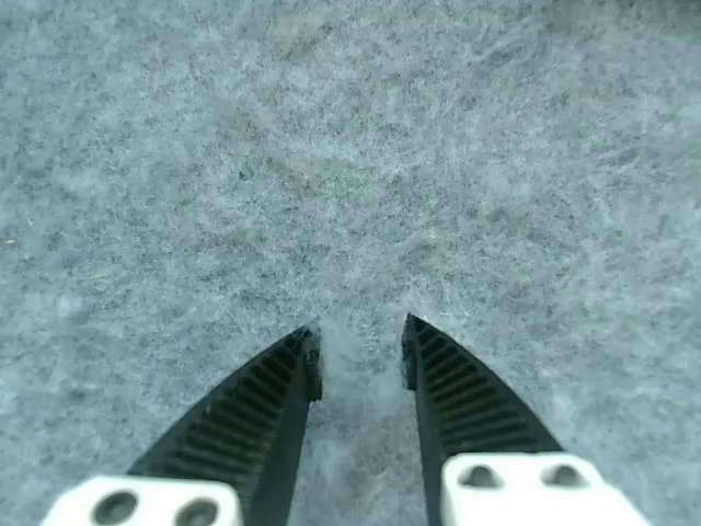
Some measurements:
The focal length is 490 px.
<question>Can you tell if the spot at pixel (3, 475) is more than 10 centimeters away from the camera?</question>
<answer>Yes.</answer>
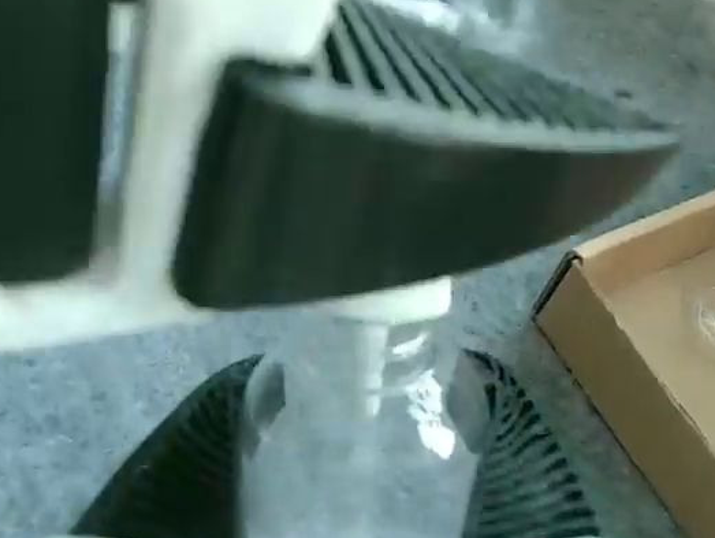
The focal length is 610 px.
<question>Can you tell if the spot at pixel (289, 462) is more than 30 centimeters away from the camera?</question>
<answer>No.</answer>
